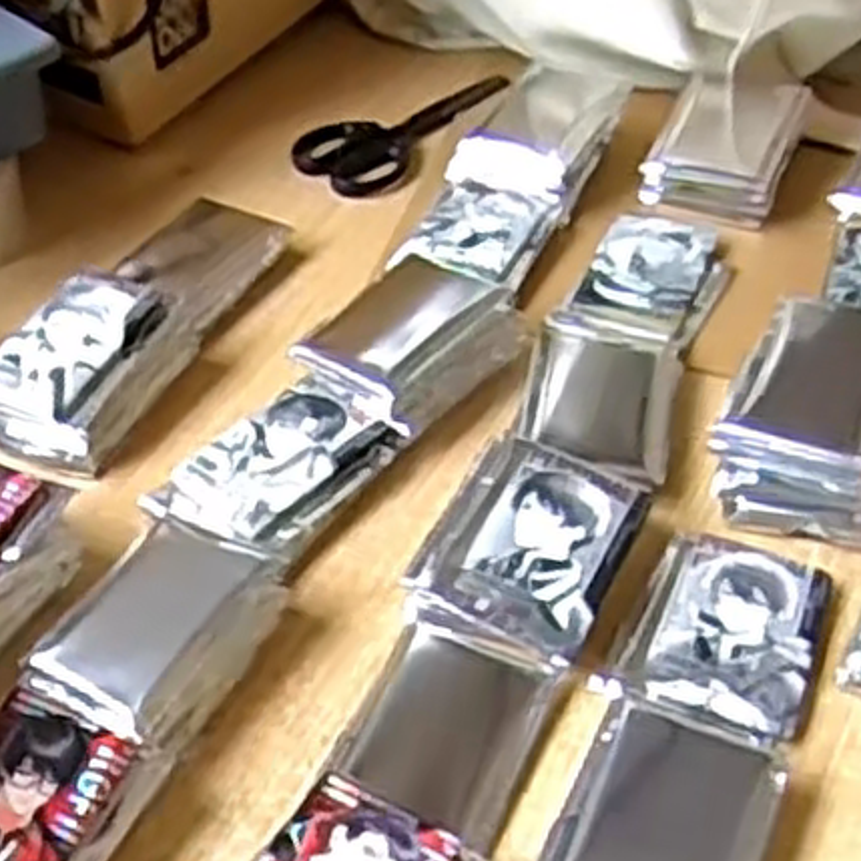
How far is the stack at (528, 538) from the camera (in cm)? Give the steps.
Edges: (568, 457), (481, 637)
Actual size parallel to the image plane ≈ 7.8 cm
Apparent size = √((568 - 481)² + (637 - 457)²) = 200 px
Focal length ≈ 1380 px
Distance from the camera = focal length × actual size / apparent size = 1380 × 7.8 / 200 = 53.8 cm
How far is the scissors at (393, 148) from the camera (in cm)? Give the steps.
Edges: (290, 148), (511, 83)
Actual size parallel to the image plane ≈ 13.0 cm
Apparent size = √((511 - 290)² + (148 - 83)²) = 230 px
Distance from the camera = focal length × actual size / apparent size = 1380 × 13.0 / 230 = 78.0 cm
